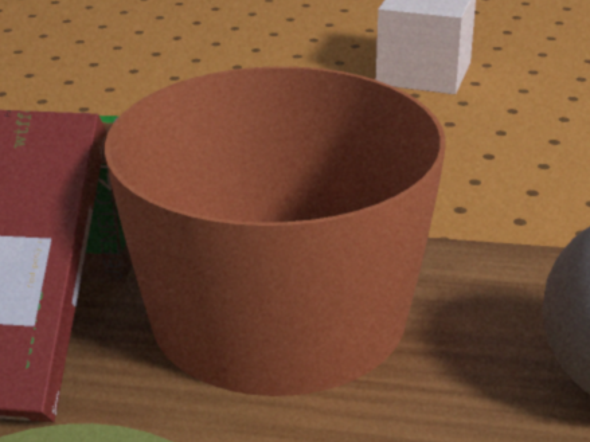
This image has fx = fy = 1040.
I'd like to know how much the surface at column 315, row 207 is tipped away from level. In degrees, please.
81
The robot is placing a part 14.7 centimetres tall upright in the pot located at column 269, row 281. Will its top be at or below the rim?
no
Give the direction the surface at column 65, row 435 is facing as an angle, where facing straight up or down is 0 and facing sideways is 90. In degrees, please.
0
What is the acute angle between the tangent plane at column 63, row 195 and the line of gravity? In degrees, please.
56
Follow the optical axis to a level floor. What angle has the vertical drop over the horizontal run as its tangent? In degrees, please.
32
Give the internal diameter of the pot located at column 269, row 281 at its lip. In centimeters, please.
11.0
